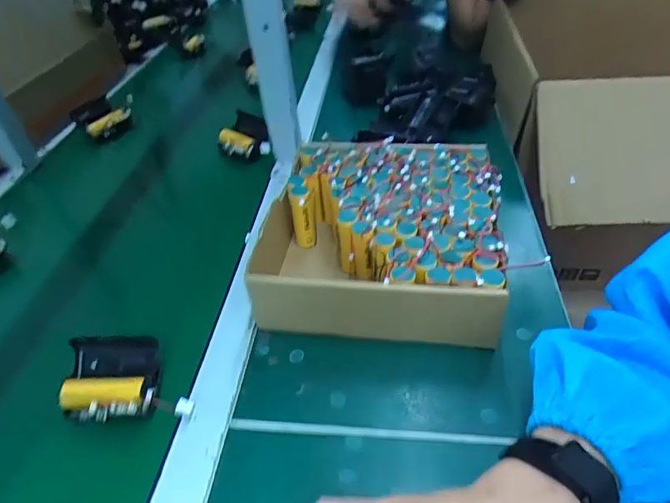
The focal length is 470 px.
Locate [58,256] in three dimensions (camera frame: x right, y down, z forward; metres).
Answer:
(-0.475, 0.008, 0.803)

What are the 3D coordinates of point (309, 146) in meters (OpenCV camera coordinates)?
(-0.031, -0.130, 0.578)

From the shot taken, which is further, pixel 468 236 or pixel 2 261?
pixel 2 261

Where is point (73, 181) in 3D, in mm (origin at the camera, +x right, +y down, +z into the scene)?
(-468, -126, 835)

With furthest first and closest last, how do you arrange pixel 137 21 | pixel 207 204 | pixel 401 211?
pixel 137 21, pixel 207 204, pixel 401 211

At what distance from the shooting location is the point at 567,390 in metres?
0.282

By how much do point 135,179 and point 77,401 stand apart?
1004mm

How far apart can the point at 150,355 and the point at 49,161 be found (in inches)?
21.60

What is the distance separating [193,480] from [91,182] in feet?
2.255

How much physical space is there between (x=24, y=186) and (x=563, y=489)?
834mm

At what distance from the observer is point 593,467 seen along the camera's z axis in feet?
0.799

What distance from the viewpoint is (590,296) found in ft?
2.751

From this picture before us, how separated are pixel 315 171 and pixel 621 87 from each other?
0.406 metres

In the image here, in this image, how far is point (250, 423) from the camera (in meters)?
0.390

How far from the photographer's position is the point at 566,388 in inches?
11.15

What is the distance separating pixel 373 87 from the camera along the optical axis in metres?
0.872

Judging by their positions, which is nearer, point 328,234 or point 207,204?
point 328,234

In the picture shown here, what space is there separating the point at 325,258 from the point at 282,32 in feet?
0.981

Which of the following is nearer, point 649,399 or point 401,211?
point 649,399

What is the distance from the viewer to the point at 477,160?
52.0 cm

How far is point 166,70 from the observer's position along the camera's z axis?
1128 millimetres

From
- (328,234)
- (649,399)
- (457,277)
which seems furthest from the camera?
(328,234)

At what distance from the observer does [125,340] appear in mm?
414
